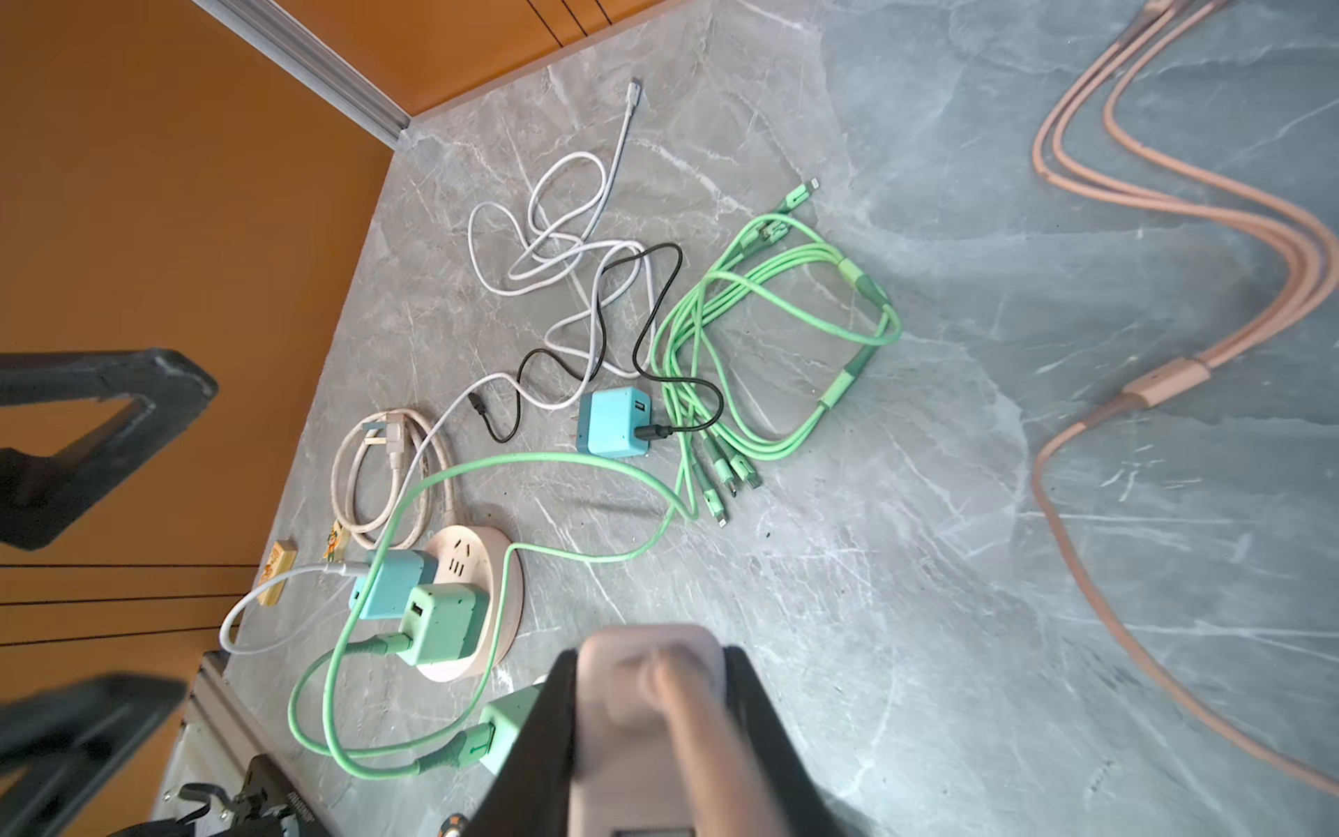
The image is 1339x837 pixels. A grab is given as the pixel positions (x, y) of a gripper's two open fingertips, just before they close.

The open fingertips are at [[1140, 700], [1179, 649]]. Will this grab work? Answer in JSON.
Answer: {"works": true}

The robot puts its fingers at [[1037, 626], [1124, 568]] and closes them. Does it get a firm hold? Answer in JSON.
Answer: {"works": false, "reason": "misses"}

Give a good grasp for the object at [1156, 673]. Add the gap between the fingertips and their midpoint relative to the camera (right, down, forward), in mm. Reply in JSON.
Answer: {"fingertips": [[1129, 702], [1196, 653]], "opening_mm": 28, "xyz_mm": [187, 94, 172]}

